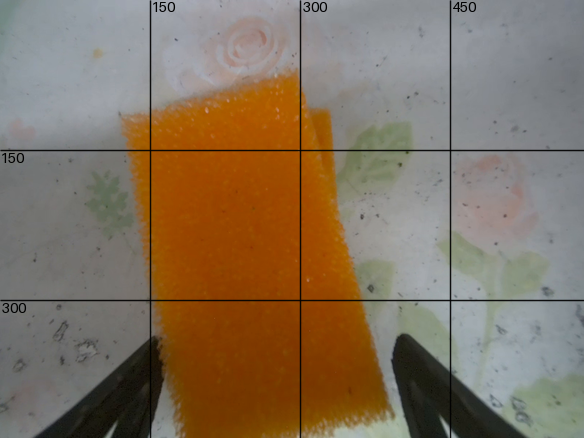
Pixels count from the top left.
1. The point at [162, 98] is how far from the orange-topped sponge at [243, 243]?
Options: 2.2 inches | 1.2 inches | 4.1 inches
4.1 inches
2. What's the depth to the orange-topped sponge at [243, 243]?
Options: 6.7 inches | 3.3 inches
3.3 inches
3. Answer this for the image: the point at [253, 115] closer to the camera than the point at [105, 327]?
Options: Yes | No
Yes
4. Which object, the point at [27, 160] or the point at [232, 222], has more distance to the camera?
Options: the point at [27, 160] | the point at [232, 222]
the point at [27, 160]
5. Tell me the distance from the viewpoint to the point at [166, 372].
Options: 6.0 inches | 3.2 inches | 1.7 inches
3.2 inches
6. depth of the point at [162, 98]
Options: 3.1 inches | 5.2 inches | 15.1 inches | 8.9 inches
5.2 inches
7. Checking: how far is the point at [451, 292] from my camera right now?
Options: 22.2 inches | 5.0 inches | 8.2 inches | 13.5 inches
5.0 inches
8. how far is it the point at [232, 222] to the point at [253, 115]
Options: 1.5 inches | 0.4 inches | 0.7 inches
1.5 inches
